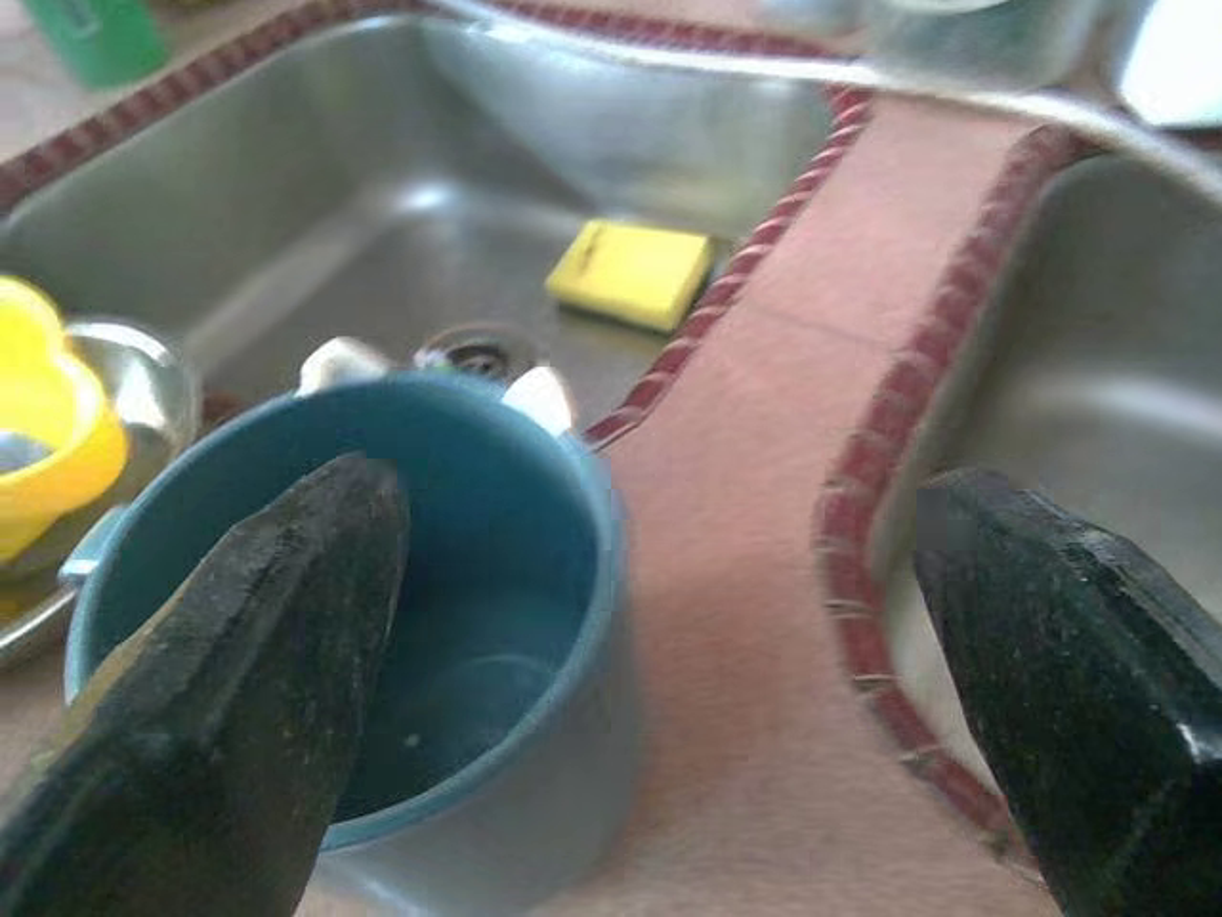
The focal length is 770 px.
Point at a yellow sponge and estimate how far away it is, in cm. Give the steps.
Position in the image: (631, 272)
Endpoints: (566, 252), (695, 287)
Apparent span = sqrt((695 - 566)**2 + (287 - 252)**2) = 134 px
True span ~ 9.6 cm
Depth = focal length * true span / apparent span = 770 * 9.6 / 134 = 55.2 cm
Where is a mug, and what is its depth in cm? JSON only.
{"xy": [493, 774], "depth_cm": 9.7}
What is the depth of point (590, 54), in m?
0.467
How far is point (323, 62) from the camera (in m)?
0.539
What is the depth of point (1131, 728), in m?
0.062
